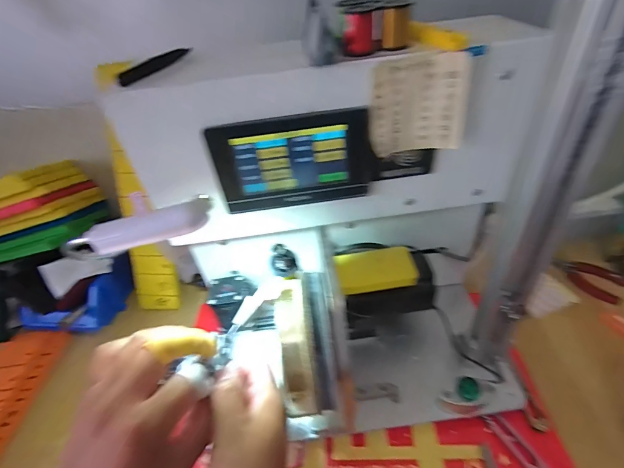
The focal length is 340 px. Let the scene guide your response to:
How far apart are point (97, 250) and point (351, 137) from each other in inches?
8.30

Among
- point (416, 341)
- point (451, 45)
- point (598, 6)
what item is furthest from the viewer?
point (416, 341)

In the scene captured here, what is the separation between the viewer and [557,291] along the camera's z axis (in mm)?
475

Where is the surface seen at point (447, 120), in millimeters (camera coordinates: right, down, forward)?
(111, -94, 280)

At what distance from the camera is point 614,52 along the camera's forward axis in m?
0.19

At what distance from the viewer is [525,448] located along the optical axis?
1.125ft

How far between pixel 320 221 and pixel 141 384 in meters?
0.22

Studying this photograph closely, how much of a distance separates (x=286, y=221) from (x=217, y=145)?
112mm

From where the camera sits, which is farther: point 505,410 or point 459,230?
point 459,230

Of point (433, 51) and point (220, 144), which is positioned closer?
point (433, 51)

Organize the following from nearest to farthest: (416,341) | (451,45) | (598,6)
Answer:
(598,6)
(451,45)
(416,341)

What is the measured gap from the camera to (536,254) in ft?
0.93

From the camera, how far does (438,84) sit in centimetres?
26.6

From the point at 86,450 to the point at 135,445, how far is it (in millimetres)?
34

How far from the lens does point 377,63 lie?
0.26m

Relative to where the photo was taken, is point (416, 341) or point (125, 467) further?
point (416, 341)

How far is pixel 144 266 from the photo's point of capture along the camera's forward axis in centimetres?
53.0

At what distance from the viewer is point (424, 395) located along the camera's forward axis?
15.25 inches

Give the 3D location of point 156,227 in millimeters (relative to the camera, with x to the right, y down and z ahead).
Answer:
(-104, -4, 233)

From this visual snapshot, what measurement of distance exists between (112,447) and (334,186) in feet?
0.82

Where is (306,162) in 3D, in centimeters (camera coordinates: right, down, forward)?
(-0.5, -6.4, 30.5)

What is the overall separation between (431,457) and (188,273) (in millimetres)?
402

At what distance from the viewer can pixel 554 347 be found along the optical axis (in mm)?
429
